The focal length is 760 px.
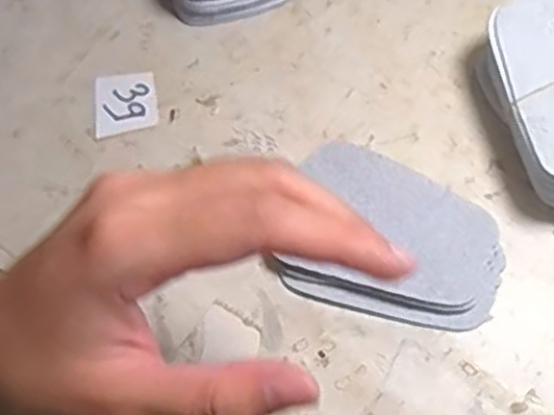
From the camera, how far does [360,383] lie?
0.349 m

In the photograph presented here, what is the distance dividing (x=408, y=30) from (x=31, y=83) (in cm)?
21.2

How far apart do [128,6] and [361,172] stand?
0.178m

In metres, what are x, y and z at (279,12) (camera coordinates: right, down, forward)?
(0.002, -0.112, 0.437)

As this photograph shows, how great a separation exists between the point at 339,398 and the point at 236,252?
0.168m

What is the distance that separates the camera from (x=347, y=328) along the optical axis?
360 mm

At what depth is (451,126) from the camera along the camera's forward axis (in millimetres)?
396

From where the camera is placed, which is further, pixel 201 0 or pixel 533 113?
pixel 201 0

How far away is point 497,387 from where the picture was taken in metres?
0.340

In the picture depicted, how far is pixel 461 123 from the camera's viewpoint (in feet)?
1.303

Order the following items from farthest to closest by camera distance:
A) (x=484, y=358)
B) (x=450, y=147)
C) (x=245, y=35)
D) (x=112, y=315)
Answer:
(x=245, y=35), (x=450, y=147), (x=484, y=358), (x=112, y=315)

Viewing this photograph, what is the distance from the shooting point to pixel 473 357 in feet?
1.137

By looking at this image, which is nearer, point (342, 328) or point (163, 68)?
point (342, 328)

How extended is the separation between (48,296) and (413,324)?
0.193 meters

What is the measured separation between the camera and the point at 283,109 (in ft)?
1.350

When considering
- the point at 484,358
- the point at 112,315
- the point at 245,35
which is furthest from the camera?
the point at 245,35

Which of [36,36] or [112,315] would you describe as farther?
[36,36]

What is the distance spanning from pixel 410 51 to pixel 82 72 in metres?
0.183

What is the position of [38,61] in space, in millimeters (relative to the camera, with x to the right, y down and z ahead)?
(-133, -83, 438)

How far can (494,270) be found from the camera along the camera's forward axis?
14.11 inches

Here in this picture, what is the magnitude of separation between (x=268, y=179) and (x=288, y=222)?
0.75 inches

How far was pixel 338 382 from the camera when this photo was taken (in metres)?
0.350

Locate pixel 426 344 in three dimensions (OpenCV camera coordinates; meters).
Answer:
(0.070, 0.064, 0.351)
